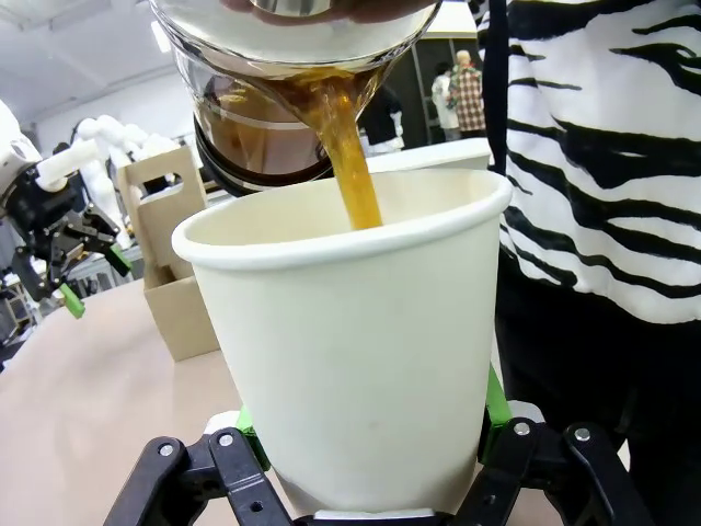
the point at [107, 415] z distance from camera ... 13.1 inches.
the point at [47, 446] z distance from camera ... 11.4 inches.
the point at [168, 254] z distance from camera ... 18.9 inches.
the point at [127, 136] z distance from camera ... 83.0 inches.
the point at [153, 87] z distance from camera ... 203.9 inches.
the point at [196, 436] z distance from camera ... 11.6 inches.
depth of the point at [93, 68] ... 142.3 inches.
